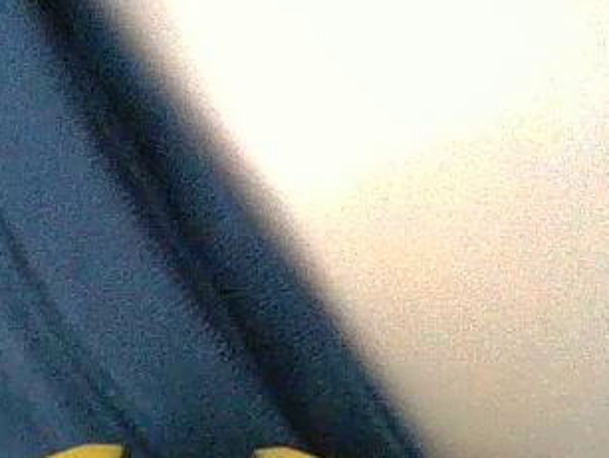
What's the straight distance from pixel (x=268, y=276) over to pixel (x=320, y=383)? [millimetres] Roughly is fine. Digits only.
15
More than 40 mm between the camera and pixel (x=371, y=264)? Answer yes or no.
yes
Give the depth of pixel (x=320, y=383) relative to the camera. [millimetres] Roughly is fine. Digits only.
99
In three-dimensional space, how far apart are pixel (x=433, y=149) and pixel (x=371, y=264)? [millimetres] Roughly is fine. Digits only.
15
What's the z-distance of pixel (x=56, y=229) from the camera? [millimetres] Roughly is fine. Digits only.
103
